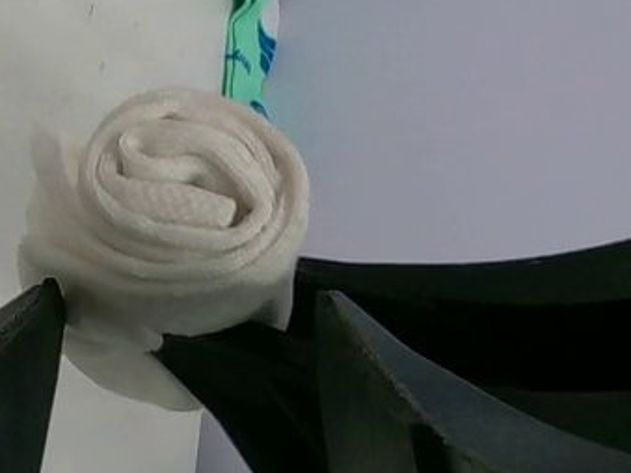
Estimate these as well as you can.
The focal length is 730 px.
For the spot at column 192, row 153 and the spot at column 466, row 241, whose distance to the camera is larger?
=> The spot at column 466, row 241.
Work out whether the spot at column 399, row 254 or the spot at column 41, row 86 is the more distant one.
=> The spot at column 399, row 254.
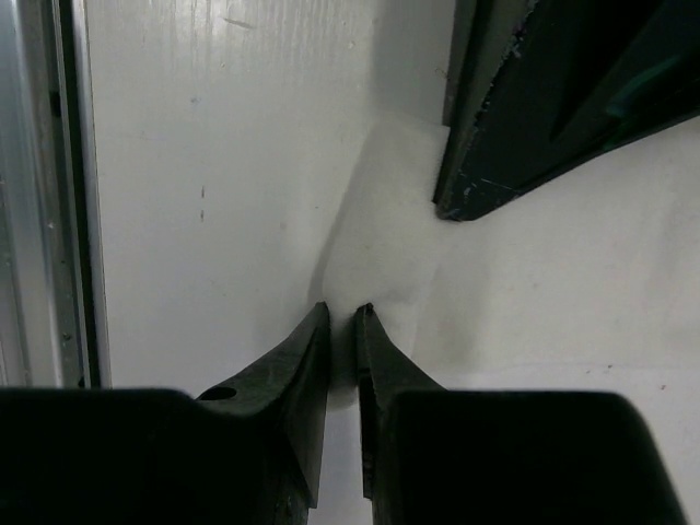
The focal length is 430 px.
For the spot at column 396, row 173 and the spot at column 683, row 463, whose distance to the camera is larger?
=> The spot at column 683, row 463.
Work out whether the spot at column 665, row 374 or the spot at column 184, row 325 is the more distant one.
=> The spot at column 665, row 374.
